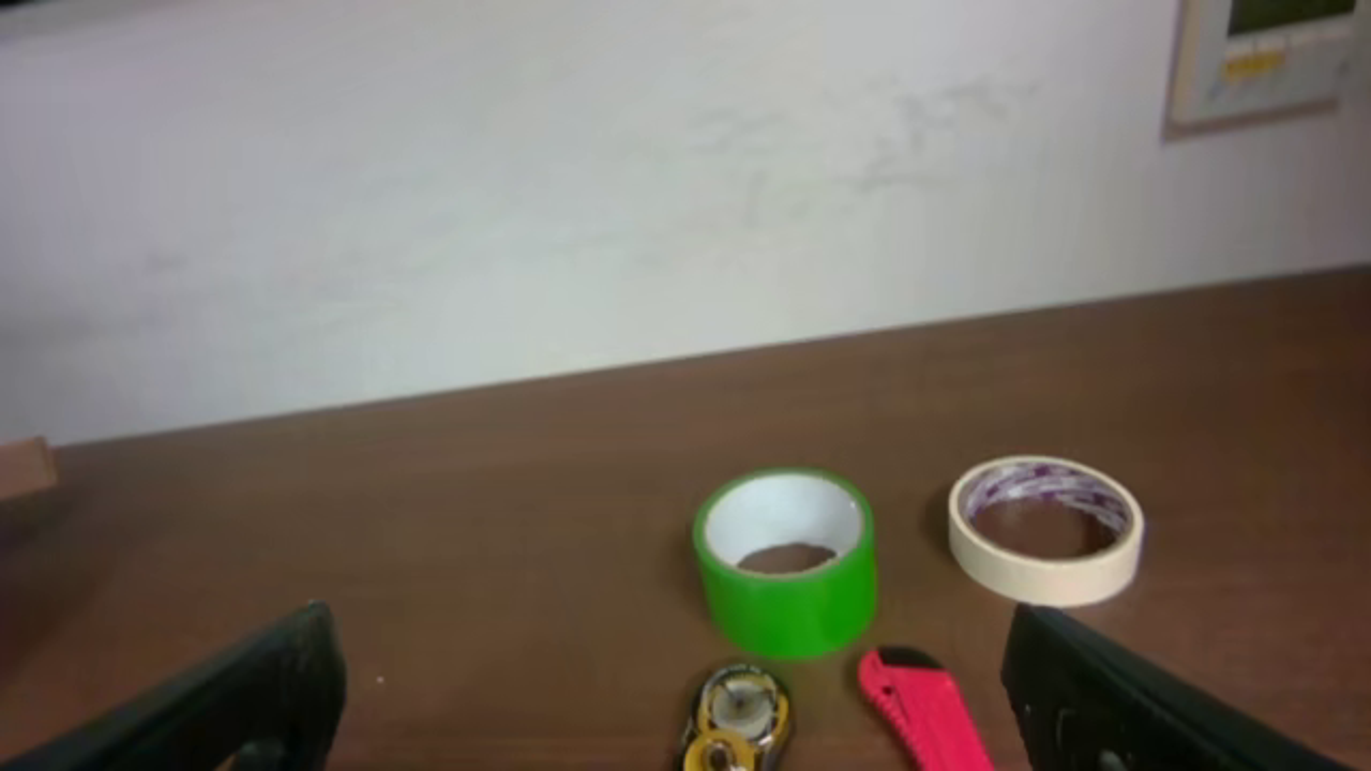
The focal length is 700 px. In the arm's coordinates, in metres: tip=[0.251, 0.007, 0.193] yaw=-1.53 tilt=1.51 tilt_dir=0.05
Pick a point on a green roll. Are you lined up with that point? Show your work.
Green roll: pixel (787, 613)
Where the gripper would land if it went straight down: below the image
Gap right in the image ~ 0.016 m
Gap up in the image ~ 0.166 m
Image right, in the arm's axes = (cos(yaw), sin(yaw)) = (cos(-1.53), sin(-1.53)) = (0.041, -0.999)
Image up, in the arm's axes = (-sin(yaw), cos(yaw)) = (0.999, 0.041)
Move = gap right * image right + gap up * image up = 0.016 * (0.041, -0.999) + 0.166 * (0.999, 0.041) = (0.166, -0.009) m
Target = tip + move = (0.251, 0.007) + (0.166, -0.009) = (0.417, -0.002) m
Distance to move = sqrt(0.166**2 + (-0.009)**2) = 0.166 m
Lined up (within 0.02 m)? 0.166 >= 0.02, so no
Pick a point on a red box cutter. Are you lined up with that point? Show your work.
Red box cutter: pixel (907, 682)
Where the gripper would land if it went straight down: below the image
Gap right in the image ~ 0.062 m
Gap up in the image ~ 0.134 m
Image right, in the arm's axes = (cos(yaw), sin(yaw)) = (cos(-1.53), sin(-1.53)) = (0.041, -0.999)
Image up, in the arm's axes = (-sin(yaw), cos(yaw)) = (0.999, 0.041)
Move = gap right * image right + gap up * image up = 0.062 * (0.041, -0.999) + 0.134 * (0.999, 0.041) = (0.136, -0.056) m
Target = tip + move = (0.251, 0.007) + (0.136, -0.056) = (0.387, -0.049) m
Distance to move = sqrt(0.136**2 + (-0.056)**2) = 0.147 m
Lined up (within 0.02 m)? 0.147 >= 0.02, so no
